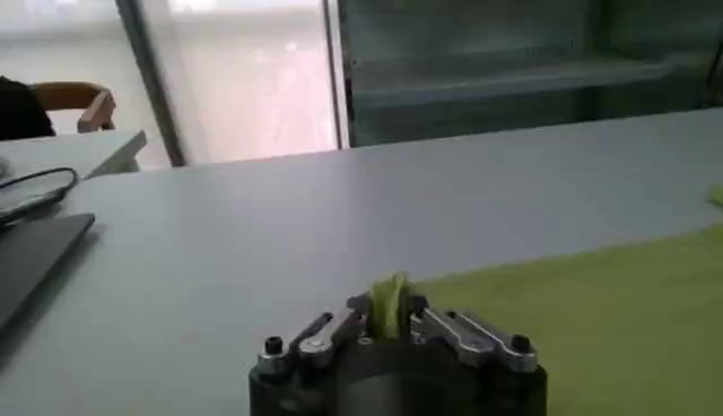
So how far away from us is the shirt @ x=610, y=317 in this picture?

20.7cm

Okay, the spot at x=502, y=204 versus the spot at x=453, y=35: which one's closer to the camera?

the spot at x=502, y=204

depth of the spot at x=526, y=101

137.9cm

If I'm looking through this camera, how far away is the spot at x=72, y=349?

21.4cm

